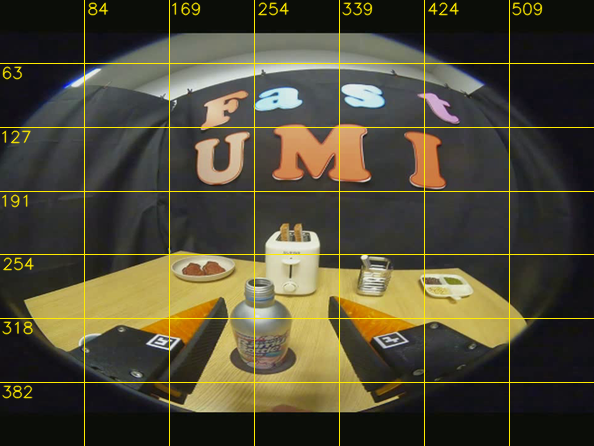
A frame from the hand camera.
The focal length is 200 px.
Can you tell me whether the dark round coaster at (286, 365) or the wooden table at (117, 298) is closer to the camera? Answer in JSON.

{"value": "dark round coaster"}

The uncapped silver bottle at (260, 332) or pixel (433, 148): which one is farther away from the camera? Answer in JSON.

{"value": "pixel (433, 148)"}

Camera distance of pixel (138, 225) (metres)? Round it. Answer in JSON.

{"value_m": 0.74}

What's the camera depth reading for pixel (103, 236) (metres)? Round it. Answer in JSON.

{"value_m": 0.56}

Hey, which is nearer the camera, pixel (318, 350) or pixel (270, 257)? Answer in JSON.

{"value": "pixel (318, 350)"}

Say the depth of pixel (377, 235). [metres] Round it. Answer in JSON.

{"value_m": 0.76}

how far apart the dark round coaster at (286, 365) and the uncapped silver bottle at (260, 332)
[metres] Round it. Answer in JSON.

{"value_m": 0.13}

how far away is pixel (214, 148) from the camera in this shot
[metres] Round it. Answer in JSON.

{"value_m": 0.86}

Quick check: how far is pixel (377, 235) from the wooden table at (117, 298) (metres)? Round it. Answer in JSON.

{"value_m": 0.90}

